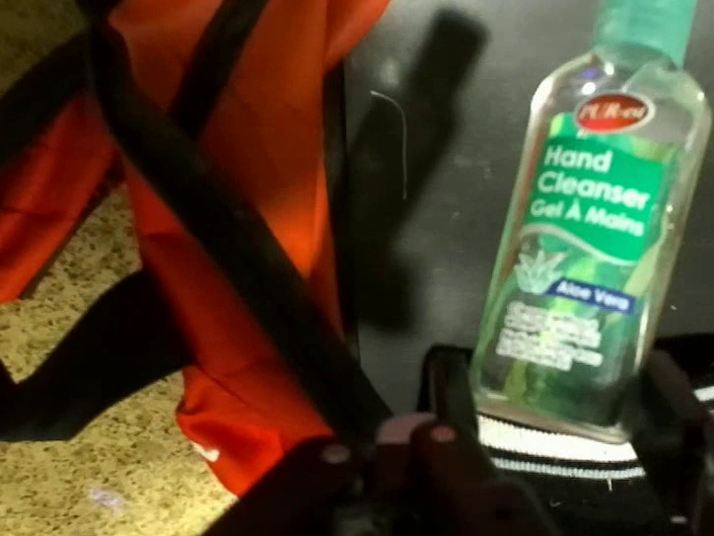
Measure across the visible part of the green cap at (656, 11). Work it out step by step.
True size ≈ 2.0 cm
Opposite edges: (601, 1), (693, 18)
Size in the image = √((693 − 601)² + (18 − 1)²) = 94 px
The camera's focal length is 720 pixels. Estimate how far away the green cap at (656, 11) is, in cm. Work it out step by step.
Distance from the camera = focal length × true size ÷ size in the image = 720 × 2.0 ÷ 94 = 15.3 cm
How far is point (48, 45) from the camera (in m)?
0.27
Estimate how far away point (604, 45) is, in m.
0.16
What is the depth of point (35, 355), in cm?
31.9
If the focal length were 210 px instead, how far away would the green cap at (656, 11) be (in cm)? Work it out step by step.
Distance from the camera = focal length × true size ÷ size in the image = 210 × 2.0 ÷ 94 = 4.5 cm
